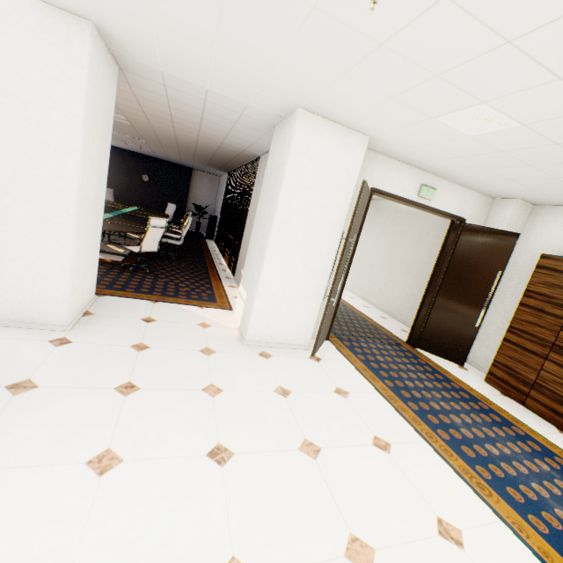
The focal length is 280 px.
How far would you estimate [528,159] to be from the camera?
3.04 meters

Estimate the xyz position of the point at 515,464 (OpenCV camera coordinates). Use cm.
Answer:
(233, 182, 279)

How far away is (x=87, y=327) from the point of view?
3.30 meters

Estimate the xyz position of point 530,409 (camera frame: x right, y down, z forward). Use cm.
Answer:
(356, 183, 404)

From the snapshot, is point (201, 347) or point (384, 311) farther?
point (384, 311)

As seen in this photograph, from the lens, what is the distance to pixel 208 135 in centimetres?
575

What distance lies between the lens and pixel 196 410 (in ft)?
8.07

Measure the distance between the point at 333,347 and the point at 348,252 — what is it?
166 centimetres

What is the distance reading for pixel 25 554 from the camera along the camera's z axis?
1312mm

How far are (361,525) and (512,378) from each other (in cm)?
388

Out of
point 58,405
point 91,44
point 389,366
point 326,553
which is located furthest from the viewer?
point 389,366

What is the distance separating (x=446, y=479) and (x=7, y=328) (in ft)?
14.6

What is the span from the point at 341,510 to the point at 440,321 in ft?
13.9

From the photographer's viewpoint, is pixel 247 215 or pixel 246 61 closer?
pixel 246 61

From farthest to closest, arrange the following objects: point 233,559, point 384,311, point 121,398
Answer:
point 384,311, point 121,398, point 233,559

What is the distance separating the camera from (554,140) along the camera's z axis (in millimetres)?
2496

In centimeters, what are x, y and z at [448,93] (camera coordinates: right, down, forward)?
(130, -147, 220)

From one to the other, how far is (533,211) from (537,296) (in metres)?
1.59

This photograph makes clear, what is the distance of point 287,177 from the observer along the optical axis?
3395 mm

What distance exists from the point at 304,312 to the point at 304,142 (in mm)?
2205

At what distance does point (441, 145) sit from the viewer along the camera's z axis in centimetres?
326

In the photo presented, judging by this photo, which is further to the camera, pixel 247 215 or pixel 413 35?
pixel 247 215

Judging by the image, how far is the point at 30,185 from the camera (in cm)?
268
